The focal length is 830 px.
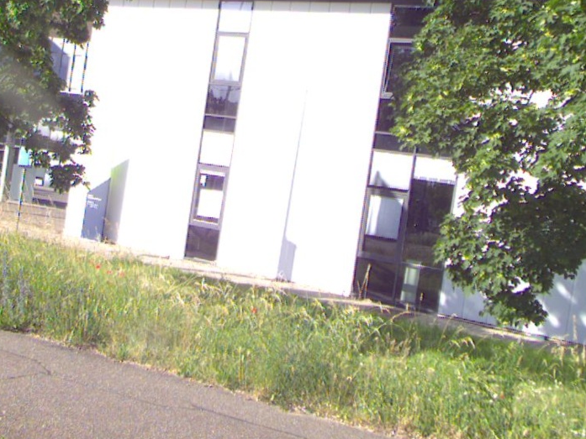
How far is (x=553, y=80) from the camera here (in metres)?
9.63

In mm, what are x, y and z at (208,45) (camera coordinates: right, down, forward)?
(-2581, -5037, 24722)

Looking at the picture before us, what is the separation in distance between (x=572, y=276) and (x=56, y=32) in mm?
9006

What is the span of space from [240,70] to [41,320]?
17.2 meters

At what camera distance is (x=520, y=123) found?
888 centimetres

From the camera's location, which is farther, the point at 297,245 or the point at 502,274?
the point at 297,245

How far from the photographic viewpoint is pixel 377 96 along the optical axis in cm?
2235

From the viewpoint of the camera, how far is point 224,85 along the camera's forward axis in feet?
80.1

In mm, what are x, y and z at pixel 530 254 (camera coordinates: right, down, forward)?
(2560, 364, 9379)

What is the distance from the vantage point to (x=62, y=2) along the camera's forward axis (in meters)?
12.3

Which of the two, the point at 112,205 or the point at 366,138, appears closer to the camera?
the point at 366,138

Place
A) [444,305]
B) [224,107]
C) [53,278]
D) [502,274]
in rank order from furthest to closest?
[224,107]
[444,305]
[502,274]
[53,278]

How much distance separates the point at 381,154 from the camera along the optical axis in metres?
22.3

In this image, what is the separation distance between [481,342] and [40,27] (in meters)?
10.2

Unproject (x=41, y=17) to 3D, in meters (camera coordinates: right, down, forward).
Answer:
(-4.29, -3.33, 13.71)

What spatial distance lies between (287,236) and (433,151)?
1425 cm

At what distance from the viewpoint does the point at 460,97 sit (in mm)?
10671

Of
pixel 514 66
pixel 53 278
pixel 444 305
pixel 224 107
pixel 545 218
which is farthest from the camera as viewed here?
pixel 224 107

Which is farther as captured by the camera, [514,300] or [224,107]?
[224,107]

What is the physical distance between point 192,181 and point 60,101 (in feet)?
33.2

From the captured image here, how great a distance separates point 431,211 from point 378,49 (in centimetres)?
803

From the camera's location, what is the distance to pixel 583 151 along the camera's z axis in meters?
8.49

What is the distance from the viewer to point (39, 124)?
559 inches
